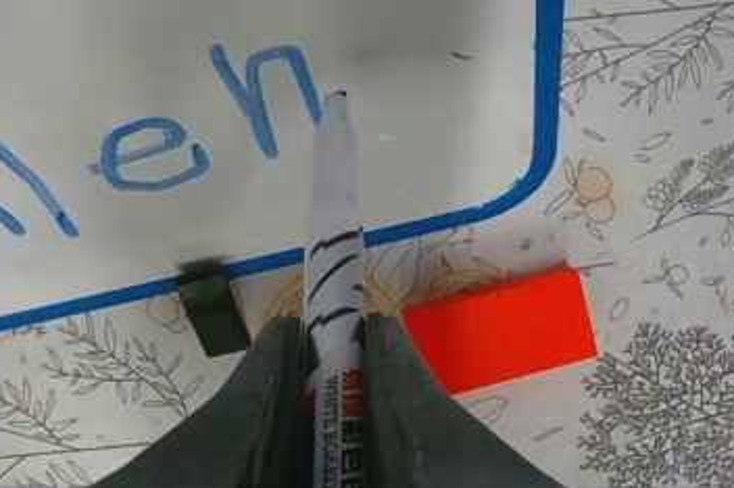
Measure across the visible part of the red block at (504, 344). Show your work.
Physical span ≈ 2.6 cm
Edge pixels: (489, 287), (513, 378)
Span in the image = √((513 - 489)² + (378 - 287)²) = 94 px
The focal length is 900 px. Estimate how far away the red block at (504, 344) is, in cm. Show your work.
Distance = focal length · physical span / span in the image = 900 · 2.6 / 94 = 24.9 cm
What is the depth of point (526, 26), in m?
0.19
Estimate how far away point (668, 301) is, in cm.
26.4
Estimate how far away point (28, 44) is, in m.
0.17
